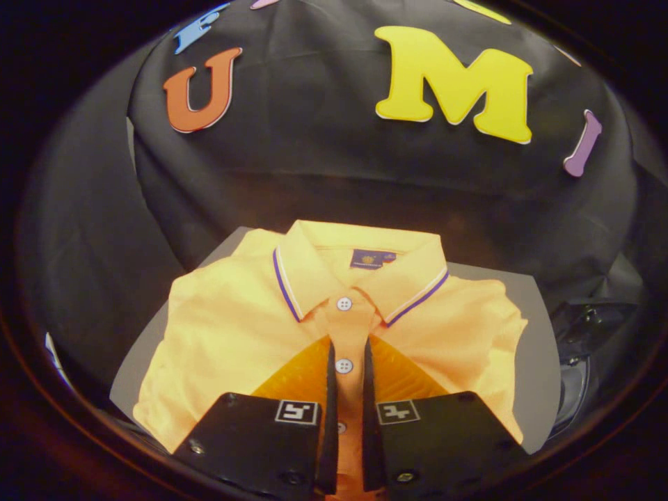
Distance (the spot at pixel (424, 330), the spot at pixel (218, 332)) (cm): 15.5
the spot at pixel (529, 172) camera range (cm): 37.8
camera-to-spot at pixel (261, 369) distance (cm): 12.5
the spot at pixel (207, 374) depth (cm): 12.0
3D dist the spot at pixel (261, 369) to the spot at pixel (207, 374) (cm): 4.8
